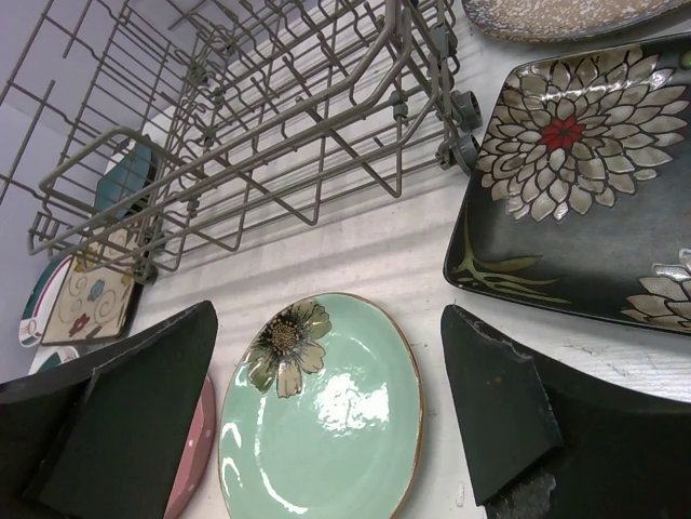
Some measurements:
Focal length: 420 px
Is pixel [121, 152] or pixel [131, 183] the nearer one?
Pixel [131, 183].
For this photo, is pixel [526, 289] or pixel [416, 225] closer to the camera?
Pixel [526, 289].
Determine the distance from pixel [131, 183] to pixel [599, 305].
Approximately 0.751 metres.
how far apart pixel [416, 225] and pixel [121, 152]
Approximately 0.774 metres.
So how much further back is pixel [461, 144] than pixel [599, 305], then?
Approximately 0.087 metres.
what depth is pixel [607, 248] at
Approximately 0.257 metres.
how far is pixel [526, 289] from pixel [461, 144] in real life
Approximately 0.126 metres.
